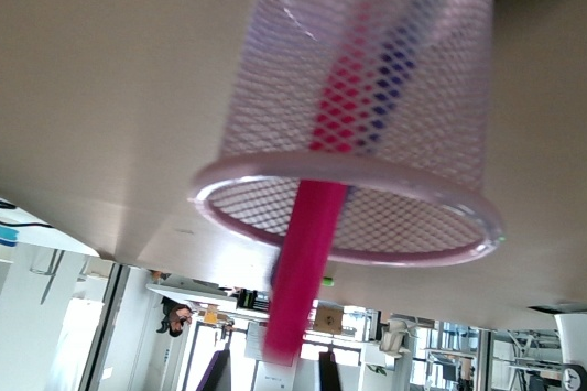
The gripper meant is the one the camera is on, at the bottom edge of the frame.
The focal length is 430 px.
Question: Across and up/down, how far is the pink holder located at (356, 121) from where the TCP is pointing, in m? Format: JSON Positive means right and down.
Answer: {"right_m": 0.022, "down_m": -0.090}

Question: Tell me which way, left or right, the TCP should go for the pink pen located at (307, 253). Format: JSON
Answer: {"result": "right"}

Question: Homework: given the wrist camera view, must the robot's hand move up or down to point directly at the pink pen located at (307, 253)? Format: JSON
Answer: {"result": "up"}

